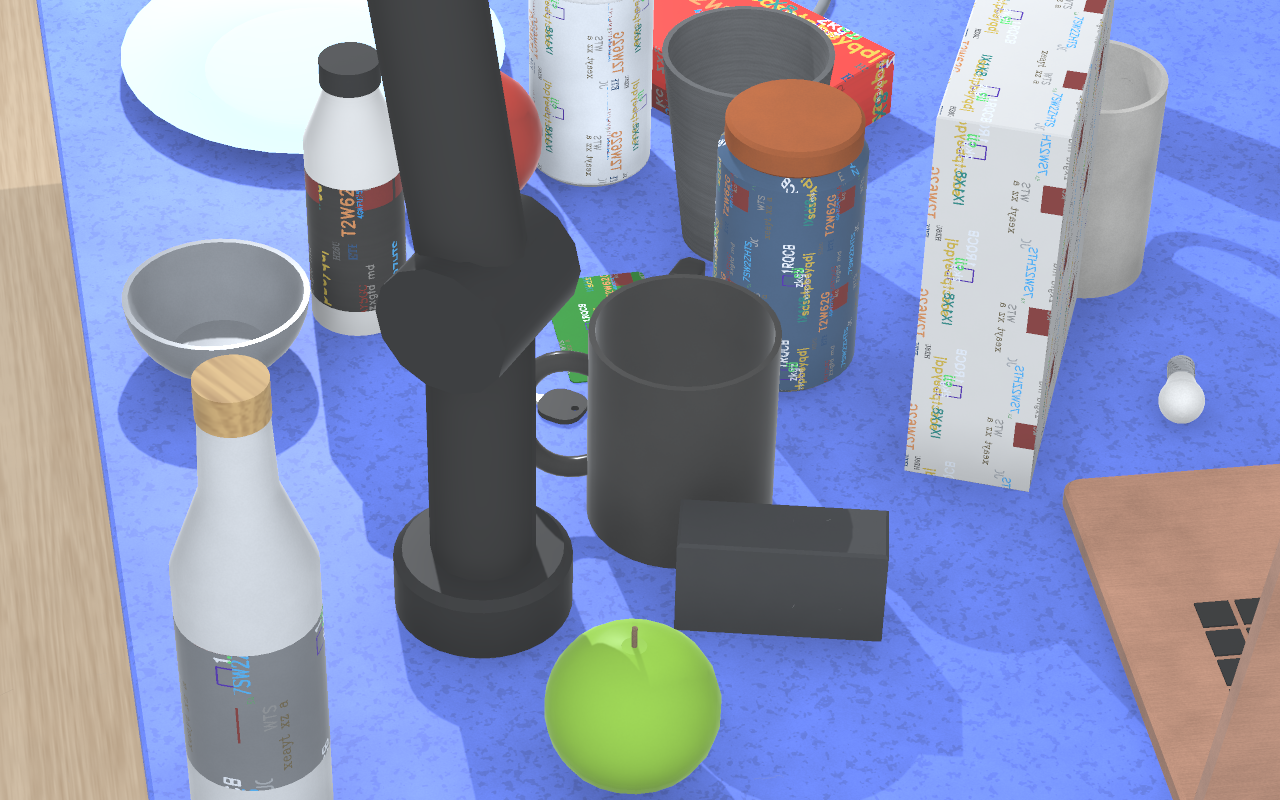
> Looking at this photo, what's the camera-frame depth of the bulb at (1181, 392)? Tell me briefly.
Approximately 1.57 metres.
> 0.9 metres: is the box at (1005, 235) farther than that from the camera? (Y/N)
Y
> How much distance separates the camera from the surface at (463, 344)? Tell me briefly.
Its depth is about 1.33 metres.
